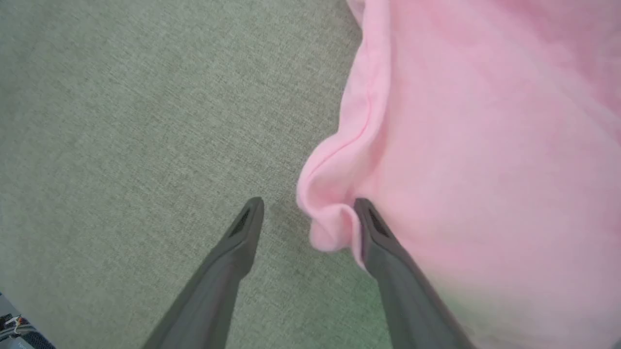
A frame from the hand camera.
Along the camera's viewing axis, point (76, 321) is 121 mm out.
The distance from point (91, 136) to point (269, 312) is 146 mm.
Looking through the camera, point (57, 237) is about 131 mm away.
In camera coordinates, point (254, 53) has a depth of 134 mm.
